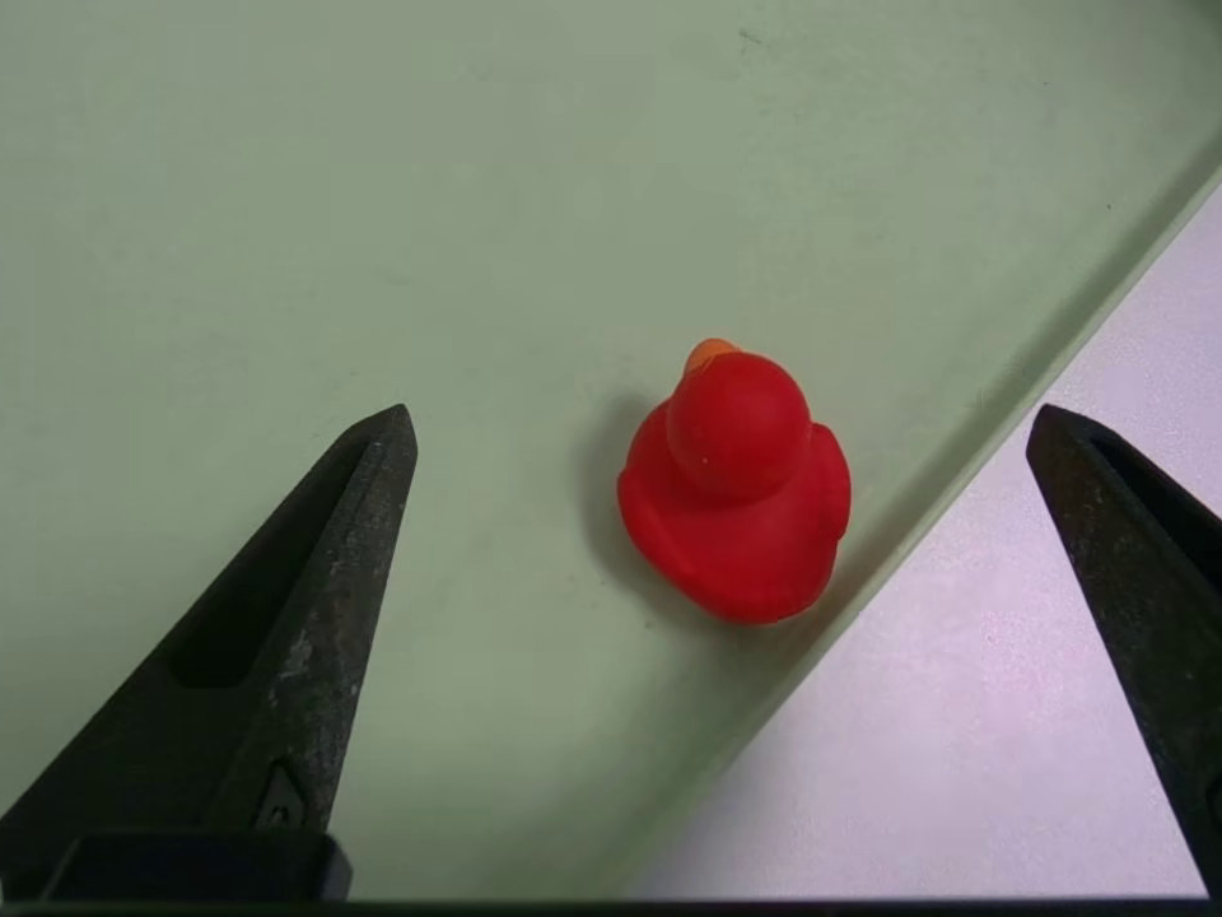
From the image, the width of the red rubber duck is estimated at 0.046 m.
